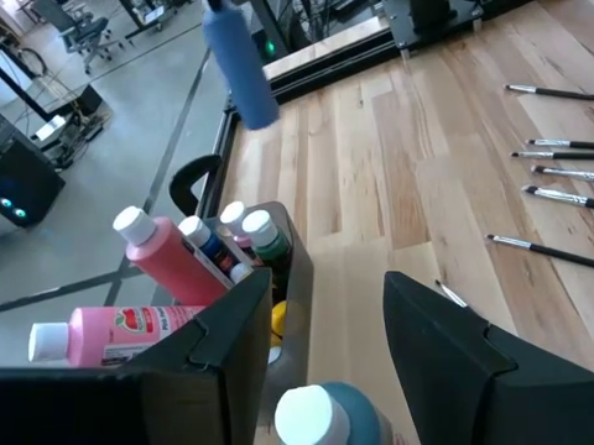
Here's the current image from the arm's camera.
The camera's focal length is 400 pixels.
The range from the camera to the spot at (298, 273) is 0.4 m.
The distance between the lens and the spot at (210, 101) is 3.1 m.
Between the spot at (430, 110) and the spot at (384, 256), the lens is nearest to the spot at (384, 256).
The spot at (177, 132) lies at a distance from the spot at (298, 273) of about 2.8 m.
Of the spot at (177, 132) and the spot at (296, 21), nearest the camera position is the spot at (296, 21).
